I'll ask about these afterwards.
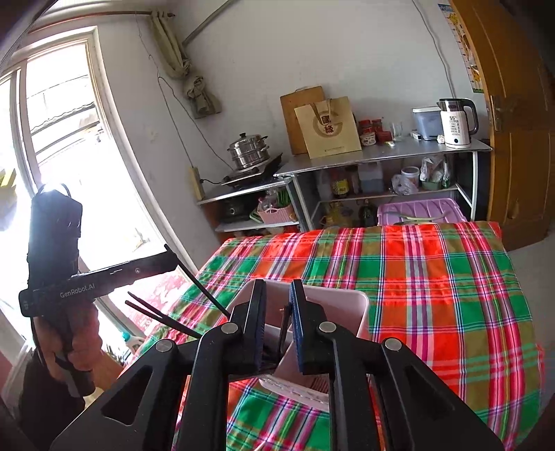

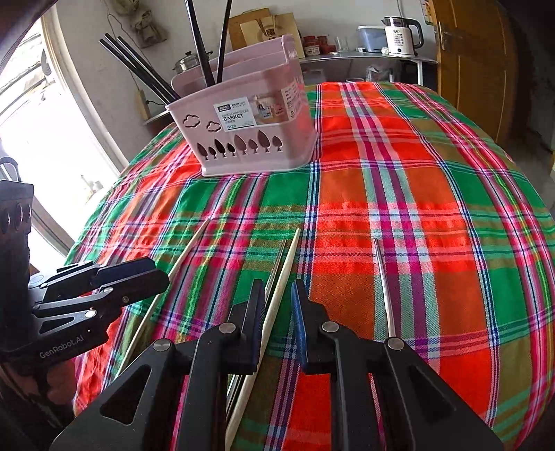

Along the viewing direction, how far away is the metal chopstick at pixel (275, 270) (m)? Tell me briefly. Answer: Around 0.149 m.
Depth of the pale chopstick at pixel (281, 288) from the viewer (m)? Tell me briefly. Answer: 0.137 m, roughly.
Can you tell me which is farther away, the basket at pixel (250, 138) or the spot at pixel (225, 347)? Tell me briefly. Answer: Looks like the basket at pixel (250, 138).
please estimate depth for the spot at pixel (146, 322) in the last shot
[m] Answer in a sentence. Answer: The spot at pixel (146, 322) in the last shot sits about 0.146 m away.
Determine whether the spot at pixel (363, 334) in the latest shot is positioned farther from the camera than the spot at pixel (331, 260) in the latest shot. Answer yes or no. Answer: No
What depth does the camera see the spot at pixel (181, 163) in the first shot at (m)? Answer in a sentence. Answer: It's roughly 1.322 m from the lens.
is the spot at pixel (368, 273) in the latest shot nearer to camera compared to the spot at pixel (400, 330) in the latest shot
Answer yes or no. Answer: No
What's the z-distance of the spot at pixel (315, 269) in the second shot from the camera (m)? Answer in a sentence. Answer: That's 0.142 m.
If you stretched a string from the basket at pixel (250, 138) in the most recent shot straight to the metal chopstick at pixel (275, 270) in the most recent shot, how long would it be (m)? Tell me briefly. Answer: Around 0.139 m, point to point.
